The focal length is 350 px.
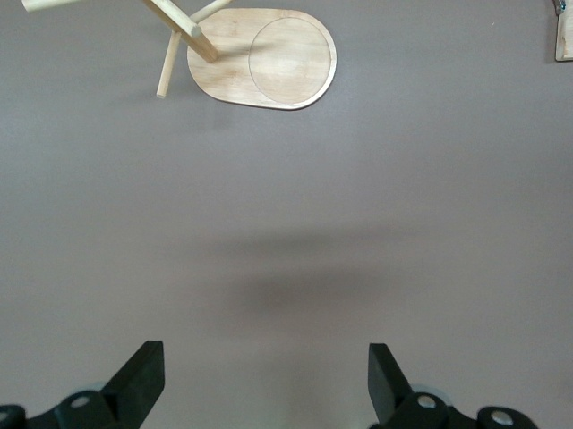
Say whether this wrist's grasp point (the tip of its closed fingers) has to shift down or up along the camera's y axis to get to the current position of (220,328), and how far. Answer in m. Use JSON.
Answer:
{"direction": "down", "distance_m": 0.120}

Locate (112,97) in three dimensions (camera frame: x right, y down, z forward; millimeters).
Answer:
(-265, -181, 516)

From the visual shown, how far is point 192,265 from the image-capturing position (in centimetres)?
55.7

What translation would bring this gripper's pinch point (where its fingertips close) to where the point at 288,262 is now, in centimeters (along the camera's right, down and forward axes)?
(0.9, 0.7, 38.5)

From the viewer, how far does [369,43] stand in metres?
0.492

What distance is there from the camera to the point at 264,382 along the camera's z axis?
58.7 centimetres

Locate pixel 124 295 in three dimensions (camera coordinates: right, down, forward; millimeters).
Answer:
(-273, 127, 570)

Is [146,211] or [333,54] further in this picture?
[146,211]

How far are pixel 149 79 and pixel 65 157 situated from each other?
0.597ft

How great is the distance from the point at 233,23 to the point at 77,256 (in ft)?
1.433

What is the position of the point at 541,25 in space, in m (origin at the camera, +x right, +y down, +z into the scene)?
(0.351, -0.269, 0.480)

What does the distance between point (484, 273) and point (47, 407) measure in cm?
78.1

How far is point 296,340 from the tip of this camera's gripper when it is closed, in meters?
0.431

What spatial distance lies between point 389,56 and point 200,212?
36.3 centimetres

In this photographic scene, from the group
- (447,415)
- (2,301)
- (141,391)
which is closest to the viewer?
(447,415)

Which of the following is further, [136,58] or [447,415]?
[136,58]

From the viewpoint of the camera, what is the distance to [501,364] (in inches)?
22.30

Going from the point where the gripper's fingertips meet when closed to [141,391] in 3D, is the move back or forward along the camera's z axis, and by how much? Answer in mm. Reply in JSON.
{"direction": "back", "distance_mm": 36}

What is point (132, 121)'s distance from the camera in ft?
1.711

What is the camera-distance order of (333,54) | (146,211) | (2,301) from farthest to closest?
(2,301), (146,211), (333,54)

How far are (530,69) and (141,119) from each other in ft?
1.876

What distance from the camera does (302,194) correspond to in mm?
531

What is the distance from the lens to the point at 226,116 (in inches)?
20.31

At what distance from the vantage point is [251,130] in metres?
0.518

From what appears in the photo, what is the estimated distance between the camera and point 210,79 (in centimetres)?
50.6

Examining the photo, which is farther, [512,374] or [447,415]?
[512,374]

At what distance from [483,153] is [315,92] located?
0.866 feet
